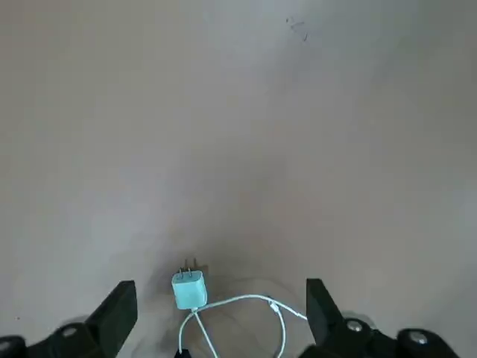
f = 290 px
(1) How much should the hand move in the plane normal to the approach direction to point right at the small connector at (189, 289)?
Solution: left 6.1 centimeters, then down 12.1 centimeters
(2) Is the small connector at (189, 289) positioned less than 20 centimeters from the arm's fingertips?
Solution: no
